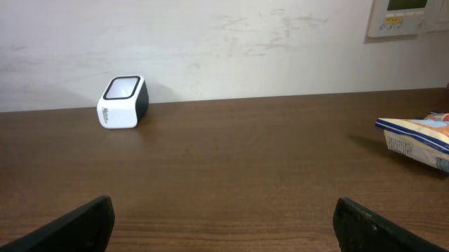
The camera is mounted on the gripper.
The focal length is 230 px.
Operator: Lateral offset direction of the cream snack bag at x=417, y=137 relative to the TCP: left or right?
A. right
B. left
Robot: A
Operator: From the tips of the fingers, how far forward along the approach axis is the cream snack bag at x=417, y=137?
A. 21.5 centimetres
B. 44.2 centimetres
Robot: A
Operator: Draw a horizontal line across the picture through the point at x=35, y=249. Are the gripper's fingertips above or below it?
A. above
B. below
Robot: A
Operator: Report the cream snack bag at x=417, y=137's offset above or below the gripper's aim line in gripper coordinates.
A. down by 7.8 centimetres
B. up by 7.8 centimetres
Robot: A
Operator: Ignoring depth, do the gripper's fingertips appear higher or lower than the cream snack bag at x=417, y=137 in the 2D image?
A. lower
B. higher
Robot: A
